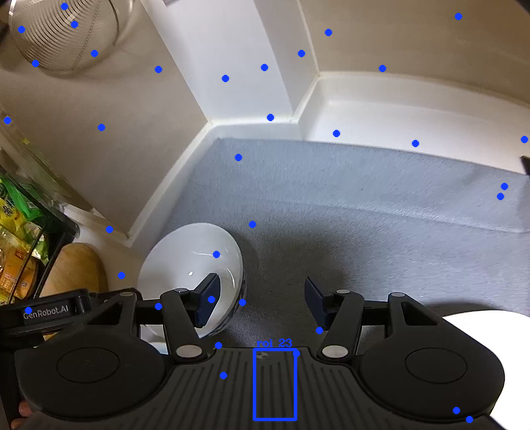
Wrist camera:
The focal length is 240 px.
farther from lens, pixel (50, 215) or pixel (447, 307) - pixel (50, 215)
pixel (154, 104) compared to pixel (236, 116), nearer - pixel (154, 104)
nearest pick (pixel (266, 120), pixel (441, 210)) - pixel (441, 210)
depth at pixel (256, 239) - 280 mm
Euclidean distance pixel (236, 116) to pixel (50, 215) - 432 mm
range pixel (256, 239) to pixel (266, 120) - 187 mm
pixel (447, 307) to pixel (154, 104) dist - 418 mm
